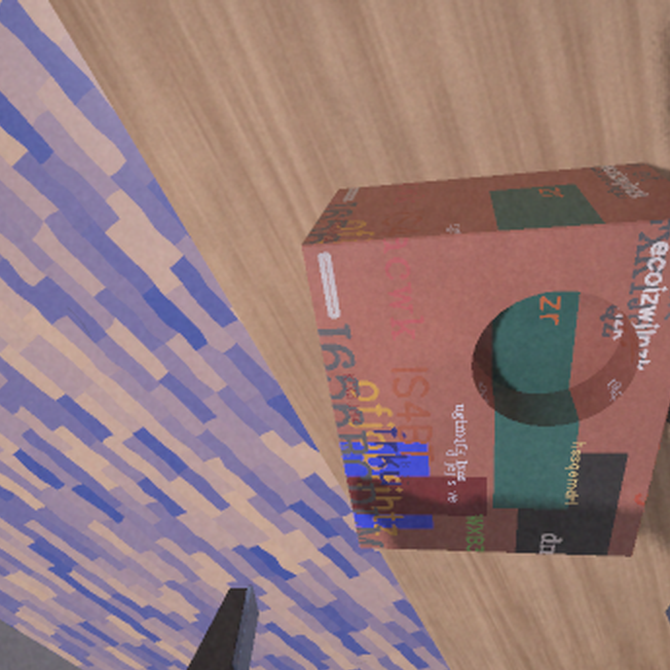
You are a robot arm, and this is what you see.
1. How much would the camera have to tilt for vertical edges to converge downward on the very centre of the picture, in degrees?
Roughly 32 deg.
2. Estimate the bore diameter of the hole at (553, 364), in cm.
Roughly 4 cm.
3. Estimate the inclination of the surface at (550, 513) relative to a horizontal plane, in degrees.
Roughly 0 deg.
